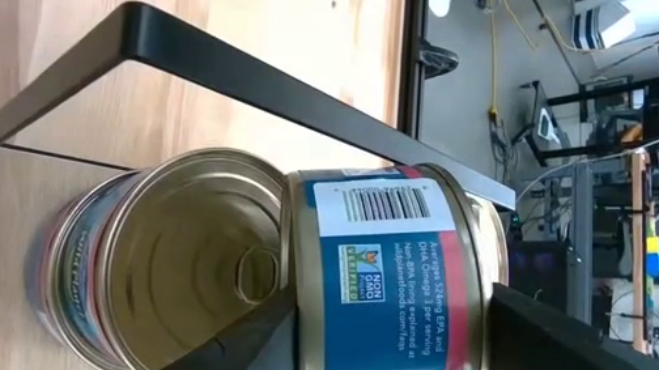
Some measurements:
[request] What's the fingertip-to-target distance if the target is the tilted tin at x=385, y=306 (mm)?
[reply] 17 mm
